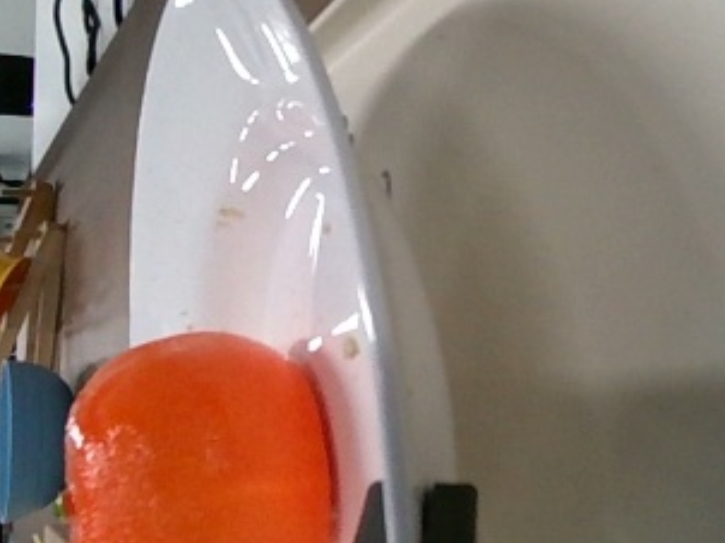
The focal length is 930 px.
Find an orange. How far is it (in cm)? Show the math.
Pixel: (198, 438)
Endpoints: (67, 491), (329, 478)
Size in the image = sqrt((329 - 67)^2 + (491 - 478)^2) = 262 px
Actual size: about 5.5 cm
Depth = focal length * actual size / size in the image = 930 * 5.5 / 262 = 19.5 cm
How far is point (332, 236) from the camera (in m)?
0.233
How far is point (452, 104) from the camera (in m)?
0.236
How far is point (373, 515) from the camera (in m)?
0.144
